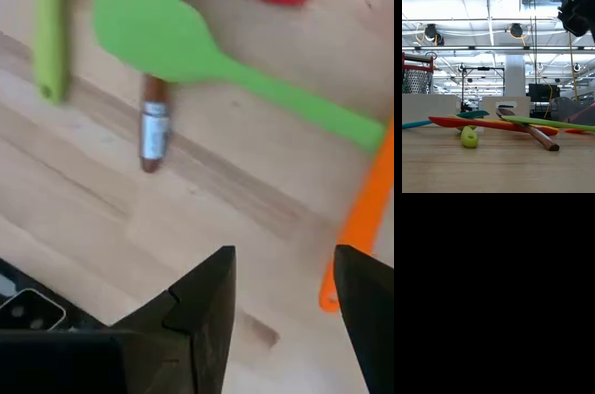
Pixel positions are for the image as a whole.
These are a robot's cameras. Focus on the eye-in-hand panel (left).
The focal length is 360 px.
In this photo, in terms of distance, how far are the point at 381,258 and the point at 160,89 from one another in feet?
0.512

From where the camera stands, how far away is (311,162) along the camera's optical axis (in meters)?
0.187

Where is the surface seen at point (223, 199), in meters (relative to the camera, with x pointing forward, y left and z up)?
(0.219, -0.017, -0.002)

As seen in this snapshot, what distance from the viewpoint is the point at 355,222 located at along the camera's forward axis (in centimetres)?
16.4

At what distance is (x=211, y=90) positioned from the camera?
0.644 feet

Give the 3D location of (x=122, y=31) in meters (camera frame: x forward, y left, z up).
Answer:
(0.179, 0.035, 0.081)

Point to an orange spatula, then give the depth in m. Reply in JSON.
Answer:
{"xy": [385, 176], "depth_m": 0.154}

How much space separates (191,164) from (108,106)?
6.3 centimetres

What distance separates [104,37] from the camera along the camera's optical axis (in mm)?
184

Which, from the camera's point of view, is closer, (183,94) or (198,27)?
(198,27)

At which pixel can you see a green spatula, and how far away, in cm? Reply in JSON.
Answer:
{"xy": [228, 66], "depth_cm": 16.9}

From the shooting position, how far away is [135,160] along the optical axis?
235 millimetres

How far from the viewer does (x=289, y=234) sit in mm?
208

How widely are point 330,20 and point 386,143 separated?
64mm

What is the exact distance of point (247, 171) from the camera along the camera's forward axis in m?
0.205

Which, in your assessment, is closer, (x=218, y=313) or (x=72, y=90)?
(x=218, y=313)

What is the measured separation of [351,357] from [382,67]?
0.599ft

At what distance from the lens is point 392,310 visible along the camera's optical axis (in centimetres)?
6.5

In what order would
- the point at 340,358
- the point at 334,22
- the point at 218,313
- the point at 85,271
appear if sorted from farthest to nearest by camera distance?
the point at 85,271
the point at 340,358
the point at 334,22
the point at 218,313
